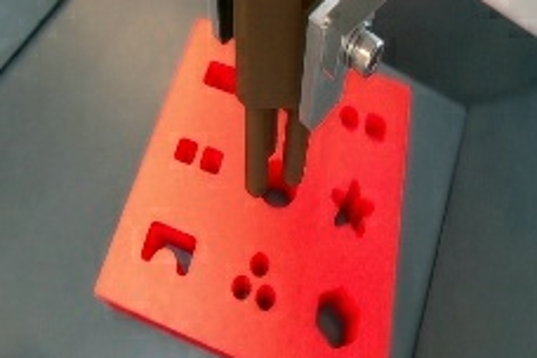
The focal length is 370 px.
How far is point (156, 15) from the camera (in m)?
0.461
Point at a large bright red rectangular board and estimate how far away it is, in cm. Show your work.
Pixel: (300, 293)
Endpoints: (145, 160), (396, 255)
Size in pixels = sqrt((396 - 145)**2 + (255 - 160)**2) = 268 px
Real size ~ 22.6 cm
Depth = focal length * real size / size in pixels = 370 * 22.6 / 268 = 31.2 cm
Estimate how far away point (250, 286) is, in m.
0.296
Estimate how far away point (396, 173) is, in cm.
33.4
